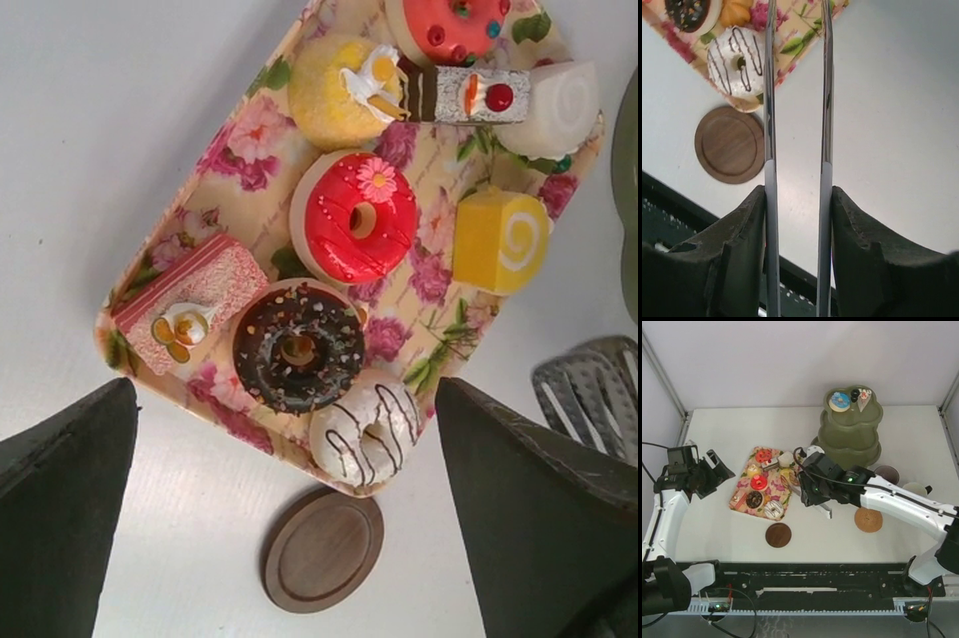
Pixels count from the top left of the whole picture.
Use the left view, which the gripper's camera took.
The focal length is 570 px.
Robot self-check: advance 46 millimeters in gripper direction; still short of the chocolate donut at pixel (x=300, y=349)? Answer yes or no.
Yes.

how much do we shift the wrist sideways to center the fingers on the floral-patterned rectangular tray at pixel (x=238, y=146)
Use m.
Left: 0.024 meters.

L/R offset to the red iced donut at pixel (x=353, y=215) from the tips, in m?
Right: 0.034 meters.

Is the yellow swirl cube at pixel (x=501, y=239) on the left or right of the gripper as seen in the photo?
Right.

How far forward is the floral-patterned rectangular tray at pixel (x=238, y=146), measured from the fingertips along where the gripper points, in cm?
About 15.8 centimeters.

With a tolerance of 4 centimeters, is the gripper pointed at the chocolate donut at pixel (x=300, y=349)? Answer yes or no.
No.

